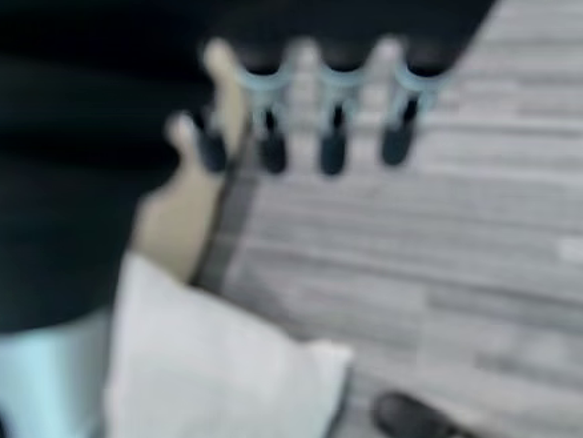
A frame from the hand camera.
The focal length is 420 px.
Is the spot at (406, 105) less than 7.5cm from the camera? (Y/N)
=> N
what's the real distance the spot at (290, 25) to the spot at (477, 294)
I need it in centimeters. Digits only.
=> 56.6
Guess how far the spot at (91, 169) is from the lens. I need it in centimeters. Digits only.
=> 6.3
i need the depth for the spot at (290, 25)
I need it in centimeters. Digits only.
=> 8.4
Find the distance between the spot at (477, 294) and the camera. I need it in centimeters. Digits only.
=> 56.7
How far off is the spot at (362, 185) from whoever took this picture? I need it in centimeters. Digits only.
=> 68.6
